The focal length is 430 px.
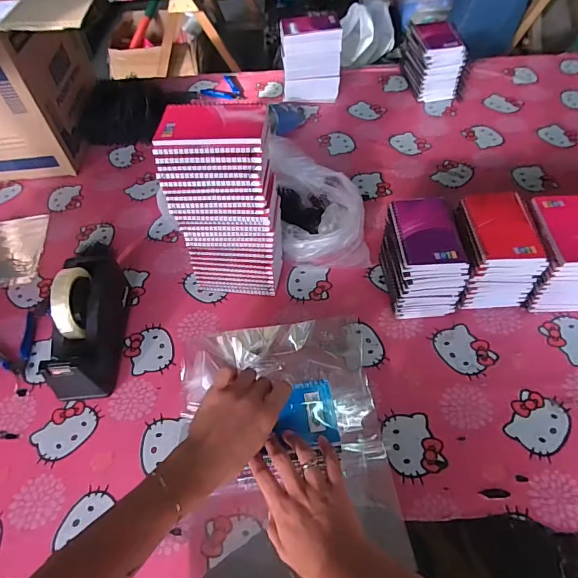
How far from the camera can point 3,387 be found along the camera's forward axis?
2.106ft

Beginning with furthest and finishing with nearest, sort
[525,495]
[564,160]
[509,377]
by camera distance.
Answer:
[564,160] → [509,377] → [525,495]

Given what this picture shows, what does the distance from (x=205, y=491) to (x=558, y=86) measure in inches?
47.96

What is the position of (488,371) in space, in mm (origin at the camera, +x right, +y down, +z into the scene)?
(287, 118, 613)

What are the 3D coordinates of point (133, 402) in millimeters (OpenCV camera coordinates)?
(-225, 164, 617)

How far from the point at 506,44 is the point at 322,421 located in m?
1.99

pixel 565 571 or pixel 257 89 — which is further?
pixel 257 89

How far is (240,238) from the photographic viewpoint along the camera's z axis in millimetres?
623

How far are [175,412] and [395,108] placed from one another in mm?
869

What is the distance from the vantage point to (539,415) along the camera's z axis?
571mm

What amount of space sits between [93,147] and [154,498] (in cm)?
88.5

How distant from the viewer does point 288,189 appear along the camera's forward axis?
2.785 ft

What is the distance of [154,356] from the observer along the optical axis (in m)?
0.66

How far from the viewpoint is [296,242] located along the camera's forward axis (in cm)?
72.0

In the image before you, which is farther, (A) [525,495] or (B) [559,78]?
(B) [559,78]

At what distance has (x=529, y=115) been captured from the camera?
100.2 cm

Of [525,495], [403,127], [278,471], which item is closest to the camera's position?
[278,471]

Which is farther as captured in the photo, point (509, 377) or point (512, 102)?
point (512, 102)

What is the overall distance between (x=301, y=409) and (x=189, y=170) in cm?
33.0

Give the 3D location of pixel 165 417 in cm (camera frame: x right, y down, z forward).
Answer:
(-17.4, 18.2, 60.2)

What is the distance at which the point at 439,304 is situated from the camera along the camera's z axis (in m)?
0.66

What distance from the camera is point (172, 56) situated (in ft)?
7.43

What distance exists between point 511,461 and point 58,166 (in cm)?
102.0
